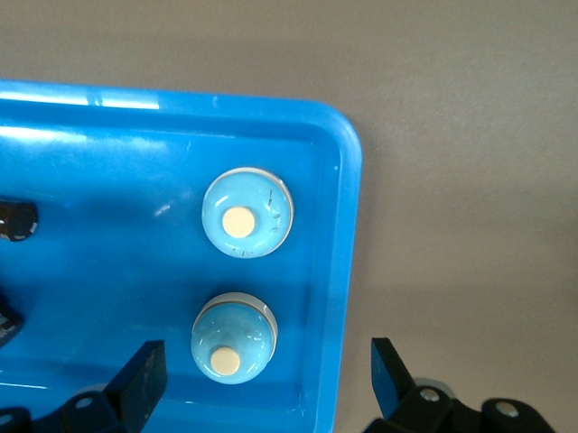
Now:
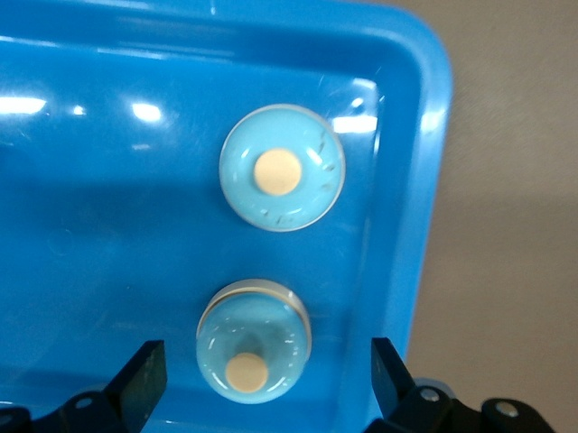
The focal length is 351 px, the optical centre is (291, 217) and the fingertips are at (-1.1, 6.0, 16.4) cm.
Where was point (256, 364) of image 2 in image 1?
[232, 355]
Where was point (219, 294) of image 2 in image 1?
[208, 304]
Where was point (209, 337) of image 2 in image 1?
[199, 336]
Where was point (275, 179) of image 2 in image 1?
[237, 227]
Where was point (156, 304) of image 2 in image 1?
[162, 311]
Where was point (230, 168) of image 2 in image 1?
[208, 217]
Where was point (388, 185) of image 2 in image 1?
[325, 222]
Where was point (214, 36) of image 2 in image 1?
[201, 123]
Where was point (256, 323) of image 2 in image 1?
[231, 325]
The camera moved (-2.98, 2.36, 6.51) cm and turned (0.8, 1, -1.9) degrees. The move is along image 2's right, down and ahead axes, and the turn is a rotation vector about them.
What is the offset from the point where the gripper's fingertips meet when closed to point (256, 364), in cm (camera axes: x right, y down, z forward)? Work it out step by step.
Match in image 1: (232, 355)
Lens distortion: small
Without the rotation = (232, 355) rotated by (-0.8, -1, 1.9) degrees = (221, 359)
Parallax in x = 221 - 256 = -35 px
Pixels from centre = 221 - 291 = -70 px
Depth = (focal length × move right - pixels from centre × move ahead) / parallax = (351 × (-2.98) - (-70) × 6.51) / (-35) = (-1045.98 - (-455.7)) / (-35) = -590.28 / (-35) = 16.9 cm
Right of the camera = (x - centre x) × depth / focal length = (256 - 291) × 16.9 / 351 = -1.7 cm
Down from the camera = (y - centre y) × depth / focal length = (364 - 217) × 16.9 / 351 = 7.1 cm
Offset = (right, down, depth) - fingertips = (-1.7, 7.1, 16.9) - (-1.1, 6.0, 16.4) = (-0.6, 1.1, 0.5) cm
Between the fingers? maybe
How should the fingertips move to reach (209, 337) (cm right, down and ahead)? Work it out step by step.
Match in image 1: (199, 336)
Lens distortion: small
Without the rotation = (199, 336) rotated by (-0.8, -1, 1.9) degrees = (188, 339)
Parallax in x = 188 - 209 = -21 px
Pixels from centre = 188 - 291 = -103 px
Depth = (focal length × move right - pixels from centre × move ahead) / parallax = (351 × (-2.98) - (-103) × 6.51) / (-21) = (-1045.98 - (-670.53)) / (-21) = -375.45 / (-21) = 17.9 cm
Right of the camera = (x - centre x) × depth / focal length = (209 - 291) × 17.9 / 351 = -4.2 cm
Down from the camera = (y - centre y) × depth / focal length = (337 - 217) × 17.9 / 351 = 6.1 cm
Offset = (right, down, depth) - fingertips = (-4.2, 6.1, 17.9) - (-1.1, 6.0, 16.4) = (-3.1, 0.1, 1.5) cm
Between the fingers? no
